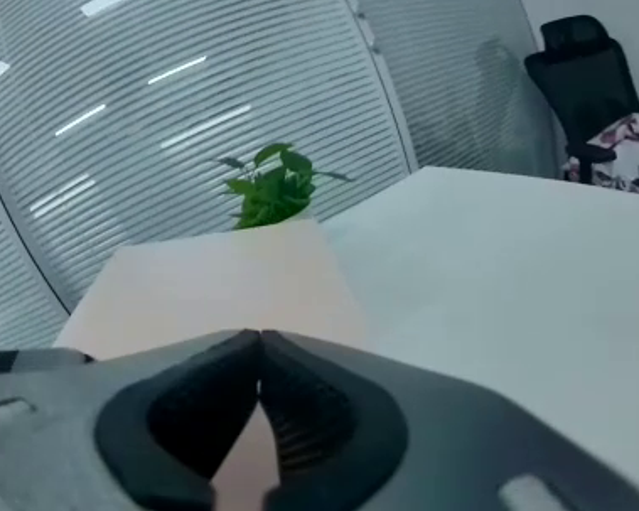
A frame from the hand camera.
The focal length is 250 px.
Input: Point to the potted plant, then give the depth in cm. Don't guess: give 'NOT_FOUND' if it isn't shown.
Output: 270,184, 34.9 cm
